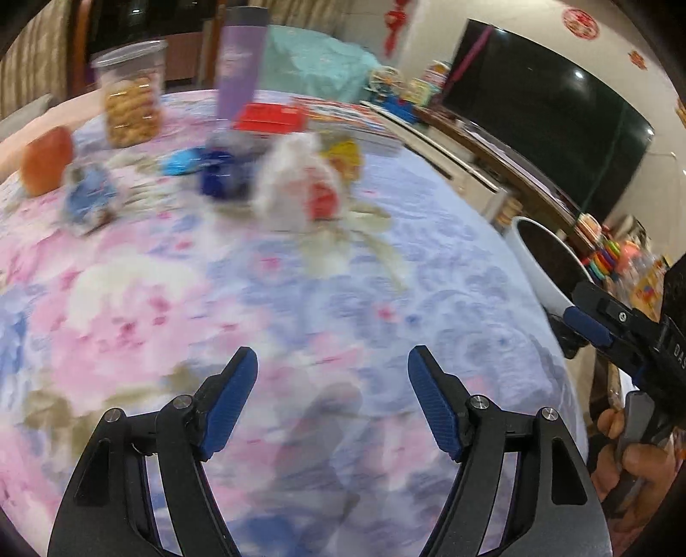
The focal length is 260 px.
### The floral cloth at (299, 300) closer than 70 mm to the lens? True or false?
false

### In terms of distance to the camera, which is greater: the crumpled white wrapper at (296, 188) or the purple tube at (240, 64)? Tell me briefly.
Farther: the purple tube

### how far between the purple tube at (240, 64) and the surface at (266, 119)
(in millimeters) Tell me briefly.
~206 mm

